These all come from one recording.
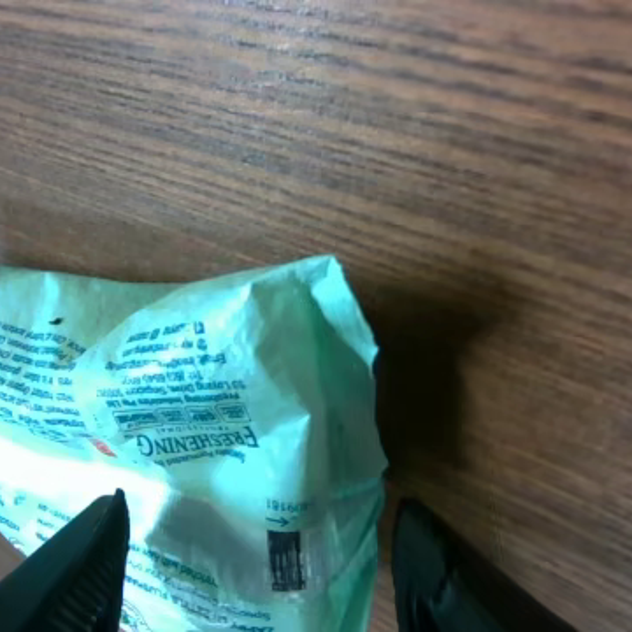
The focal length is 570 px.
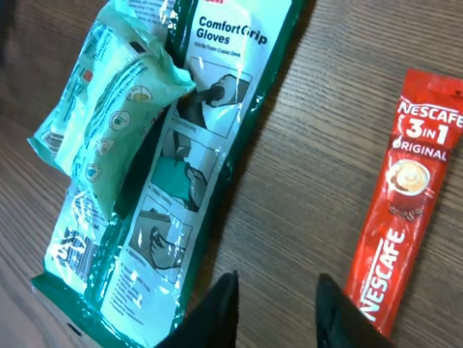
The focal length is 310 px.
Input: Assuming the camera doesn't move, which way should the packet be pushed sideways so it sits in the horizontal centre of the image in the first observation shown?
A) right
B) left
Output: A
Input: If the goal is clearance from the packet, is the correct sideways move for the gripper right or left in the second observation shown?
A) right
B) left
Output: B
